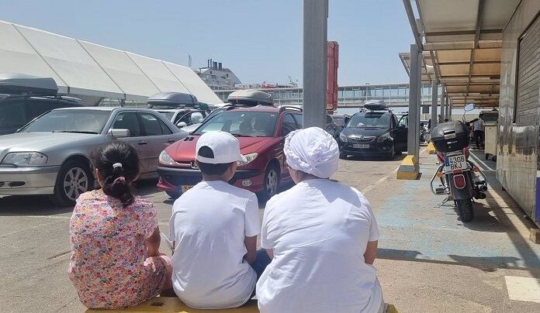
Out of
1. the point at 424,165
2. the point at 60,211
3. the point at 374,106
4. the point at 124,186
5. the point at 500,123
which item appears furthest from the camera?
the point at 374,106

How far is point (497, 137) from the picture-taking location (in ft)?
31.1

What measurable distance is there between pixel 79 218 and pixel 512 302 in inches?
125

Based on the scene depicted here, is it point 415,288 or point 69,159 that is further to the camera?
point 69,159

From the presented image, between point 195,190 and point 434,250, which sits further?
point 434,250

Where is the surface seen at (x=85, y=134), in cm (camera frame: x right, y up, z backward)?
(-306, 37, -781)

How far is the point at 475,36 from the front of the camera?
9109mm

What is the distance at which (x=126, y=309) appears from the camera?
104 inches

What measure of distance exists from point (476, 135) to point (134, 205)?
67.0 feet

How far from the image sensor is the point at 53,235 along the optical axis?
18.4ft

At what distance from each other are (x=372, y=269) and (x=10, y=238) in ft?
15.9

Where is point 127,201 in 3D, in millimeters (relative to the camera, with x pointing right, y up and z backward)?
(-785, -250, -2598)

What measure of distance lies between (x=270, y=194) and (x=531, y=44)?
4.32 meters

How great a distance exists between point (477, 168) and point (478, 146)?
1578 cm

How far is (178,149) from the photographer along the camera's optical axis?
7.45 m

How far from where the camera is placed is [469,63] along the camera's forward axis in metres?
12.9

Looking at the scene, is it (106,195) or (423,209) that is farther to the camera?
(423,209)

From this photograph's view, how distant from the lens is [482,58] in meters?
12.1

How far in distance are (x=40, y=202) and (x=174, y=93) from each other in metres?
9.02

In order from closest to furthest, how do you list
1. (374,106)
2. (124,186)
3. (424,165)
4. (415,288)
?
(124,186), (415,288), (424,165), (374,106)

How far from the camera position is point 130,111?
8867 millimetres

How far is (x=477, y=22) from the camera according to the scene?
27.6 ft

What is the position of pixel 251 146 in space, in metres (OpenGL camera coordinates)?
(-0.29, 0.15, -7.46)
